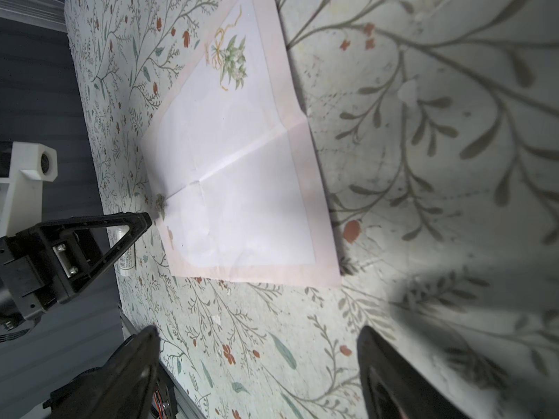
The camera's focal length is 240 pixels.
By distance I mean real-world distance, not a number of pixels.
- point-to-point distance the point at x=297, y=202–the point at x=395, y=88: 6.5 centimetres
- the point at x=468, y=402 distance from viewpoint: 9.3 centimetres
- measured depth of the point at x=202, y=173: 19.5 centimetres
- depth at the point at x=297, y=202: 13.0 centimetres
